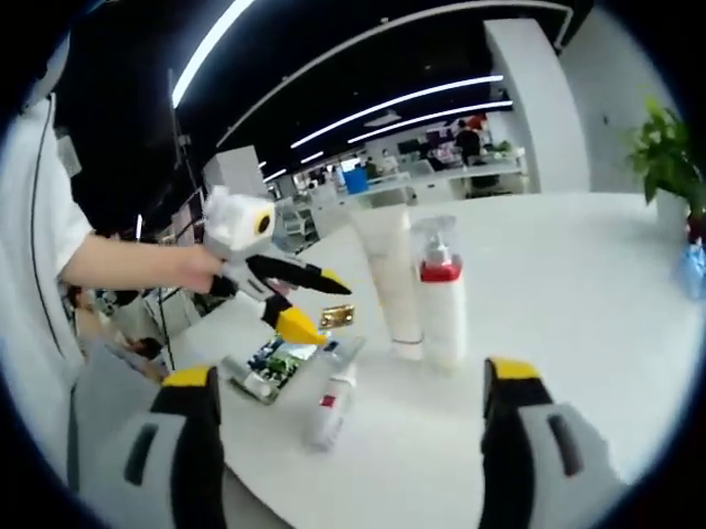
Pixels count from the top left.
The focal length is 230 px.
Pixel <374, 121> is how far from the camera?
193.2 in.
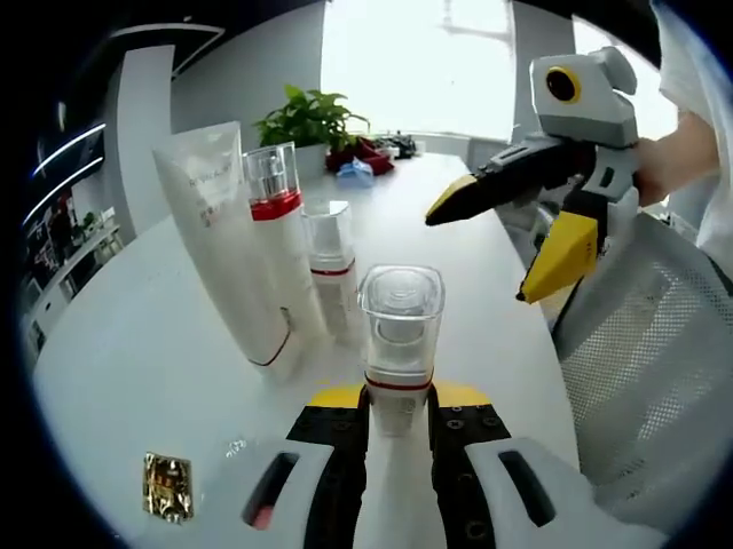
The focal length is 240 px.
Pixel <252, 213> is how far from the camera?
5.4 in.
